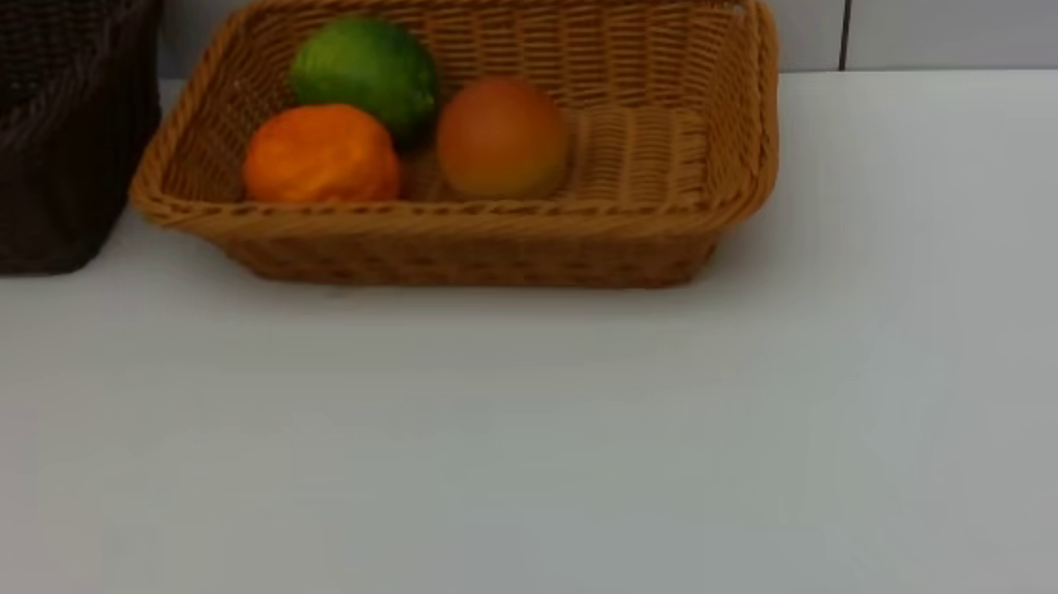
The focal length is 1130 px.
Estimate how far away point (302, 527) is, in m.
0.472
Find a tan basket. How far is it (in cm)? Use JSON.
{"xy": [455, 253], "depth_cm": 53.0}
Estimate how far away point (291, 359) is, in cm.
54.2
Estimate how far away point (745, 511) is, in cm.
45.6
